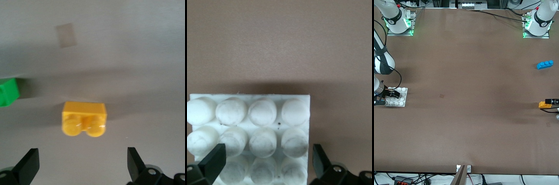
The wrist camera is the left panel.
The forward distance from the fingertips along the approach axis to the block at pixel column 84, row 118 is 5 cm.
